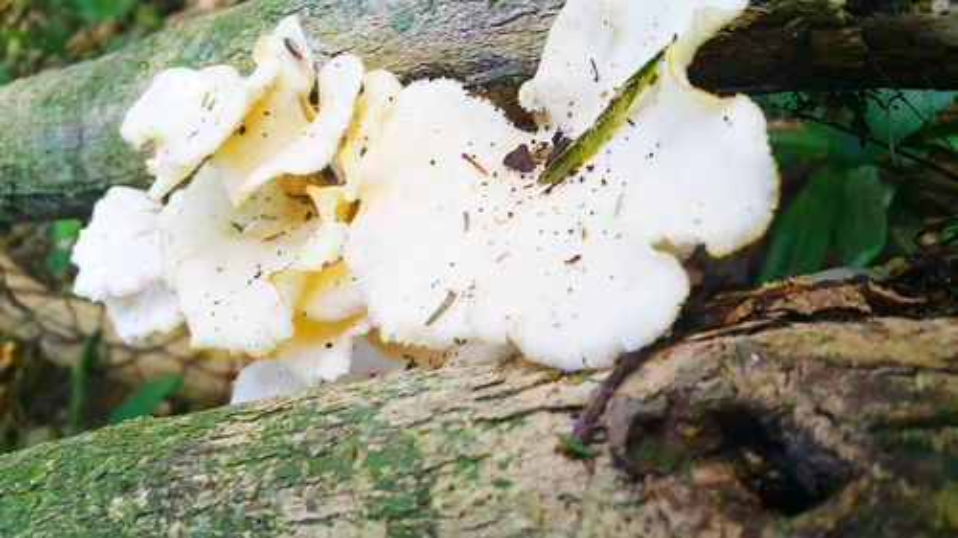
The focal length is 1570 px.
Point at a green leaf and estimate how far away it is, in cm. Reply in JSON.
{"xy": [803, 228], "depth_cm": 58.3}
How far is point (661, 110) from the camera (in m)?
0.38
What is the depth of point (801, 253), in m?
0.58
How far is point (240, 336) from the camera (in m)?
0.44
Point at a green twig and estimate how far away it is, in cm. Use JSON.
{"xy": [602, 123], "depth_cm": 40.4}
